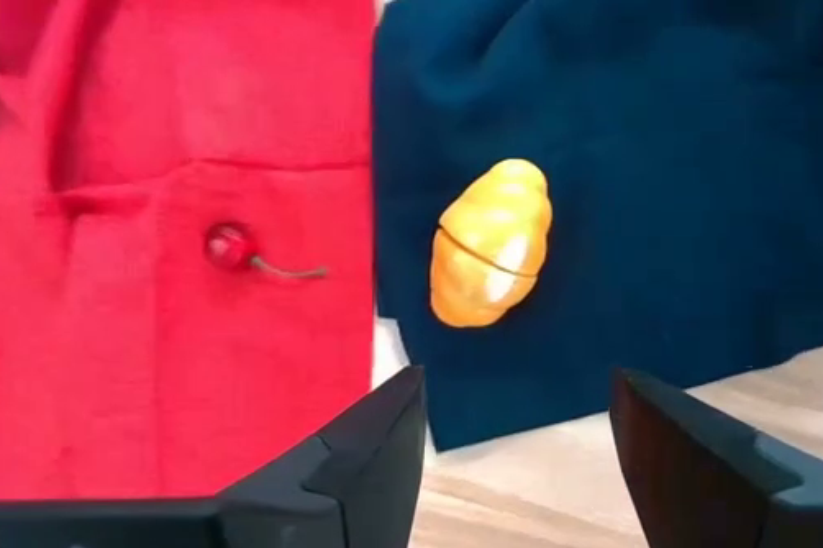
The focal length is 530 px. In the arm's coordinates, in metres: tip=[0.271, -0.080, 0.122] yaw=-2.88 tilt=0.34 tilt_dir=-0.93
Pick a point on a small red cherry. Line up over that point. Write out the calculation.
Small red cherry: at (230, 246)
Spot straight below the gripper: (536, 324)
Error right in the image ~ -0.139 m
Error up in the image ~ 0.034 m
Image right, in the arm's axes = (cos(yaw), sin(yaw)) = (cos(-2.88), sin(-2.88)) = (-0.966, -0.259)
Image up, in the arm's axes = (-sin(yaw), cos(yaw)) = (0.259, -0.966)
Move = error right * image right + error up * image up = -0.139 * (-0.966, -0.259) + 0.034 * (0.259, -0.966) = (0.143, 0.003) m
New position = tip + move = (0.271, -0.080) + (0.143, 0.003) = (0.414, -0.077) m
Distance to move = sqrt(0.143**2 + 0.003**2) = 0.143 m
Lined up before the move (within 0.02 m)? 0.143 >= 0.02, so no
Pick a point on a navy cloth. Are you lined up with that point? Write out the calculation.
Navy cloth: at (679, 181)
Spot straight below the gripper: (536, 324)
Error right in the image ~ 0.061 m
Error up in the image ~ 0.063 m
Image right, in the arm's axes = (cos(yaw), sin(yaw)) = (cos(-2.88), sin(-2.88)) = (-0.966, -0.259)
Image up, in the arm's axes = (-sin(yaw), cos(yaw)) = (0.259, -0.966)
Move = error right * image right + error up * image up = 0.061 * (-0.966, -0.259) + 0.063 * (0.259, -0.966) = (-0.043, -0.077) m
New position = tip + move = (0.271, -0.080) + (-0.043, -0.077) = (0.228, -0.157) m
Distance to move = sqrt((-0.043)**2 + (-0.077)**2) = 0.088 m
Lined up (within 0.02 m)? 0.088 >= 0.02, so no
